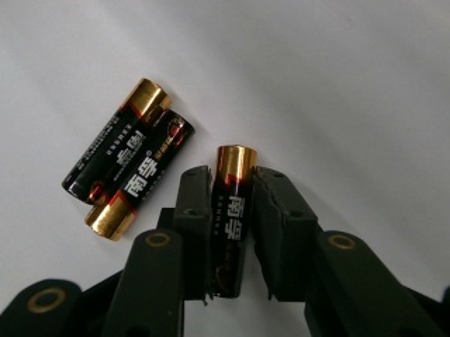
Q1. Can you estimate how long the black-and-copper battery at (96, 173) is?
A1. About 4.8 centimeters

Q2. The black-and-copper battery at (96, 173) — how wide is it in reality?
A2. About 1.5 centimeters

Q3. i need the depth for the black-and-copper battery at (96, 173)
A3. About 10.5 centimeters

